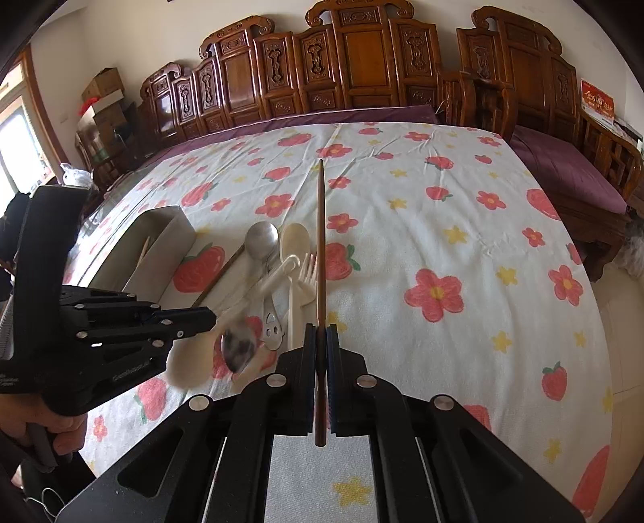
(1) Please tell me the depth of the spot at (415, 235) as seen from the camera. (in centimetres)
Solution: 25.3 centimetres, roughly.
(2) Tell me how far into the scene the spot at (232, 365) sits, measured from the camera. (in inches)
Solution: Around 7.5 inches.
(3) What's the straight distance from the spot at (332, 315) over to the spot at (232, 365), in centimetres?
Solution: roughly 9.7 centimetres
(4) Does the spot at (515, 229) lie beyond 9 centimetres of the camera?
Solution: yes
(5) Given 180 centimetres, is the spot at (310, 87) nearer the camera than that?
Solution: yes
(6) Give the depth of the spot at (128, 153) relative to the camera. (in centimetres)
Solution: Its depth is about 129.1 centimetres.
